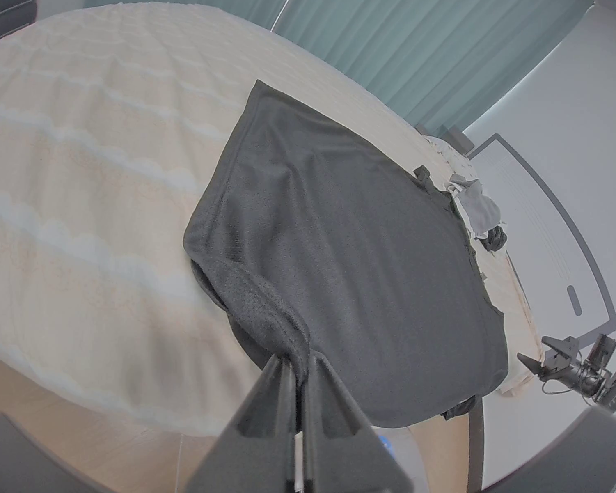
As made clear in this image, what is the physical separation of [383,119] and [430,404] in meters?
0.886

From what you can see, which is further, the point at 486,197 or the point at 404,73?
the point at 404,73

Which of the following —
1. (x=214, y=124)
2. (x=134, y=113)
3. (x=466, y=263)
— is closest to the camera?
(x=134, y=113)

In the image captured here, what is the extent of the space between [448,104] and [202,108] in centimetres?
205.2

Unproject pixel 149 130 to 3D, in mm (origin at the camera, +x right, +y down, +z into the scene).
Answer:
(-134, -99, 140)

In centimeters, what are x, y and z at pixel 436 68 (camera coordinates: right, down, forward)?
(97.6, -131.0, 115.7)

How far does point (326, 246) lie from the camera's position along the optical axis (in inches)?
7.35

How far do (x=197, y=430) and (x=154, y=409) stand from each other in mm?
26

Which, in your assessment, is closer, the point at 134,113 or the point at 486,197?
the point at 134,113

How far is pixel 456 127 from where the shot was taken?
1.553 m

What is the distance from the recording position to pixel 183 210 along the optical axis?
130 mm

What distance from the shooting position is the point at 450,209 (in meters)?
0.521

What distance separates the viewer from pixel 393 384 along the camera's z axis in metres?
0.158

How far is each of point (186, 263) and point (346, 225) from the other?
15.7 centimetres

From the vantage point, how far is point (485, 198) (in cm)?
61.4

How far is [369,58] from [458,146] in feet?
3.303

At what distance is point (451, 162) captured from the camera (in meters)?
1.142

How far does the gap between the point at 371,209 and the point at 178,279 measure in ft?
0.765

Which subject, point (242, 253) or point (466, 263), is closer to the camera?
point (242, 253)

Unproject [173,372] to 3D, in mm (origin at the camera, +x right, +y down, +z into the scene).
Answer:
(-68, 65, 87)

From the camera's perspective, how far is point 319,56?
1.152 meters

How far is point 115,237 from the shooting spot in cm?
9.5

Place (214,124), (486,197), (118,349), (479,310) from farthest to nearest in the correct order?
(486,197) → (479,310) → (214,124) → (118,349)
